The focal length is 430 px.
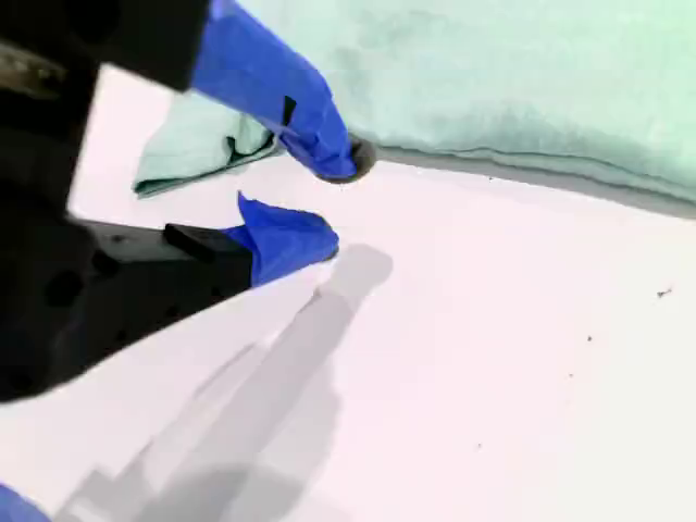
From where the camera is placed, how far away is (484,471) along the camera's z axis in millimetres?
99

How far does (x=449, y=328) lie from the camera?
0.402ft

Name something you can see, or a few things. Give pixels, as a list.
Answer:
- sleeve (196, 152)

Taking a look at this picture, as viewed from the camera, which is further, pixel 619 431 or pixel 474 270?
pixel 474 270

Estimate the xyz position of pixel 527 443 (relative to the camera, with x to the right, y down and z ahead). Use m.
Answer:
(0.041, 0.041, 0.099)

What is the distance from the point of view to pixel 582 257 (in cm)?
11.9

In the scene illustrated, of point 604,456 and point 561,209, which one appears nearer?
point 604,456

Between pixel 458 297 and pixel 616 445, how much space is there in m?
0.053

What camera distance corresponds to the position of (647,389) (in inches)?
3.76

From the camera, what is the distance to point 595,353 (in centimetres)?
10.4

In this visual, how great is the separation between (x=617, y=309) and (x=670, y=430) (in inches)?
1.17

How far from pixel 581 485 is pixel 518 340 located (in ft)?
0.117

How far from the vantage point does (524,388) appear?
4.17 inches

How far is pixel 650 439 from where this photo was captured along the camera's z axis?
0.297 feet

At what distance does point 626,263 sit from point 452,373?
0.183ft

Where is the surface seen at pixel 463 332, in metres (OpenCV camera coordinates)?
(0.032, 0.018, 0.121)

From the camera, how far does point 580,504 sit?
0.089 metres

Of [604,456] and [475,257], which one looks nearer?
[604,456]
